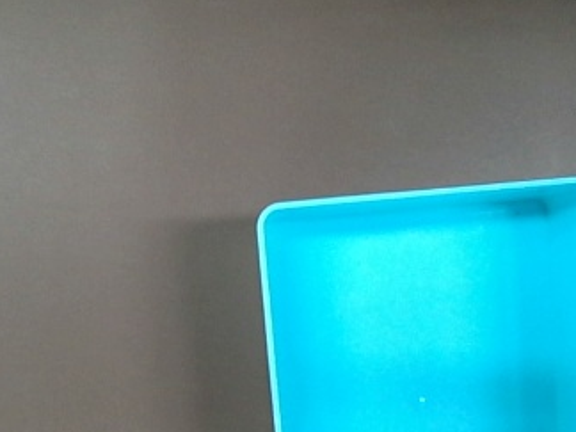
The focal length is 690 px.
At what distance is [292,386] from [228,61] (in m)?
0.246

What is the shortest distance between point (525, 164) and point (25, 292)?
38.8 centimetres

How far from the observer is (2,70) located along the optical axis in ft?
1.625

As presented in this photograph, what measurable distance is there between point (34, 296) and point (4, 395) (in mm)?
78

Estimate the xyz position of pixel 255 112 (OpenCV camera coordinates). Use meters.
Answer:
(-0.025, -0.075, 0.516)

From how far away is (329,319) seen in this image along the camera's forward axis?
0.517 metres

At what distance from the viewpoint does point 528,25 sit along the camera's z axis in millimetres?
543

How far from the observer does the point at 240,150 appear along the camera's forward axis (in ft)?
1.687

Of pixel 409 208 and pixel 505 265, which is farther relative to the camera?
pixel 505 265

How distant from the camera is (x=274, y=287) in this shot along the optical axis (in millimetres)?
513

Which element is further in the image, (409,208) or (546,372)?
(546,372)

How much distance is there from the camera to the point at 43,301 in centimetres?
49.4

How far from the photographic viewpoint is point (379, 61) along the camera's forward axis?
0.529 m

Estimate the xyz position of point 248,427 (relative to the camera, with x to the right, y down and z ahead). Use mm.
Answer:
(-30, 160, 509)

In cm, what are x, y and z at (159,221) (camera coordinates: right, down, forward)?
(-9.6, 0.4, 50.6)

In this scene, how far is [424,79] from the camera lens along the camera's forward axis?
532 mm

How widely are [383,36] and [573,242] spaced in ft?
0.679

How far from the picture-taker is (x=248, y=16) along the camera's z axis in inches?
20.38

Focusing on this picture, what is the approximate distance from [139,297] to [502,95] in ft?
1.025

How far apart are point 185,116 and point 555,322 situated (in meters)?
0.321
